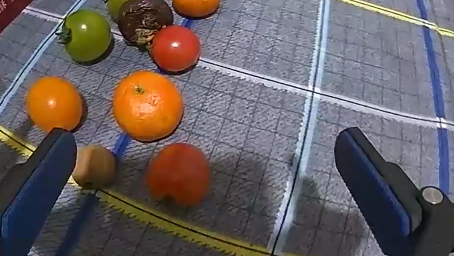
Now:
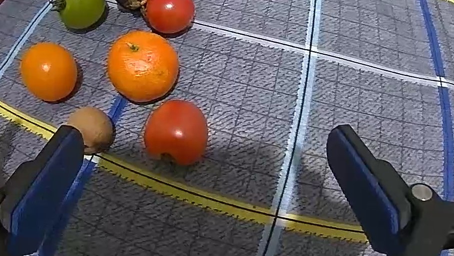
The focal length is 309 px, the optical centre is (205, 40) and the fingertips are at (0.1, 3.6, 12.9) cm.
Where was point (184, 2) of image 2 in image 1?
[190, 41]
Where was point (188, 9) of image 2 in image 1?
[193, 48]
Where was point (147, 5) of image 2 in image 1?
[153, 42]
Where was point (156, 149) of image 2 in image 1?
[159, 188]
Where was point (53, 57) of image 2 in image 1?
[59, 90]
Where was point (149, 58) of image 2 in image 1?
[154, 101]
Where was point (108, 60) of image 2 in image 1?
[113, 97]
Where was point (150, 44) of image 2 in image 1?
[155, 85]
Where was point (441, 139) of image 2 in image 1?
[437, 180]
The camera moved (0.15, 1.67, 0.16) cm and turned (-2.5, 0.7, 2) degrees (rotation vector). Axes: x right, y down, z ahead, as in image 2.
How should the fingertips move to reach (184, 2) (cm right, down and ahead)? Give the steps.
Match in image 1: (190, 41)
Lens distortion: small
With the camera's turn undone = (190, 41) rotated by (2.5, -0.7, -2) degrees = (186, 28)
Disparity in y = 28 - 2 = 26 px
Pixels from centre = 28 - 40 = -12 px
Depth = (focal length * move down - pixels from centre * move ahead) / disparity = (309 * 1.67 - (-12) * 0.16) / 26 = (516.03 - (-1.92)) / 26 = 517.95 / 26 = 19.9 cm
Right of the camera = (x - centre x) * depth / focal length = (184 - 205) * 19.9 / 309 = -1.4 cm
Down from the camera = (y - centre y) * depth / focal length = (2 - 40) * 19.9 / 309 = -2.4 cm
Offset = (right, down, depth) - fingertips = (-1.4, -2.4, 19.9) - (0.1, 3.6, 12.9) = (-1.5, -6.0, 7.0) cm
If I closed now, would that point be between the fingertips? no
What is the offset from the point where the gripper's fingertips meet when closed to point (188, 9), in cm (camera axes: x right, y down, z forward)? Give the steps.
Match in image 1: (193, 48)
Lens distortion: small
With the camera's turn undone = (193, 48) rotated by (2.5, -0.7, -2) degrees = (189, 35)
Disparity in y = 35 - 9 = 26 px
Pixels from centre = 35 - 40 = -5 px
Depth = (focal length * move down - pixels from centre * move ahead) / disparity = (309 * 1.67 - (-5) * 0.16) / 26 = (516.03 - (-0.8)) / 26 = 516.83 / 26 = 19.9 cm
Right of the camera = (x - centre x) * depth / focal length = (188 - 205) * 19.9 / 309 = -1.1 cm
Down from the camera = (y - centre y) * depth / focal length = (9 - 40) * 19.9 / 309 = -2.0 cm
Offset = (right, down, depth) - fingertips = (-1.1, -2.0, 19.9) - (0.1, 3.6, 12.9) = (-1.2, -5.6, 7.0) cm
If I closed now, would that point be between the fingertips? no
